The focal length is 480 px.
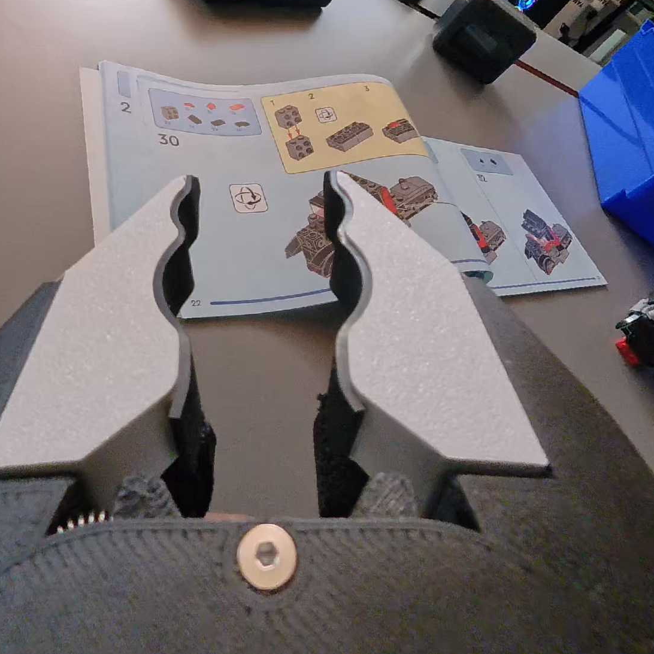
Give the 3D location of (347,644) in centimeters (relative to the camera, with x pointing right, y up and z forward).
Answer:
(0.1, -2.8, 5.2)

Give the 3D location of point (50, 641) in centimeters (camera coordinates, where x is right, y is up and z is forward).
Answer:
(-2.6, -2.8, 4.9)

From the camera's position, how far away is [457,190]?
0.330 metres

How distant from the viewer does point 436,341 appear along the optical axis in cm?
8.5

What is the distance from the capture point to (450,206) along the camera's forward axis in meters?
0.242

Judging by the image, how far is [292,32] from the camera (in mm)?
304

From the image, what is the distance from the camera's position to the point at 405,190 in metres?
0.233

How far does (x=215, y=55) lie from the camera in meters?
0.246

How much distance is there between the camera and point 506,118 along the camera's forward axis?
447 millimetres

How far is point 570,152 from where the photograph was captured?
49.9 cm

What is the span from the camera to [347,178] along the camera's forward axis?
12.3 cm

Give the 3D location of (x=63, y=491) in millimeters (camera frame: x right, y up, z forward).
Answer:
(-33, -19, 61)
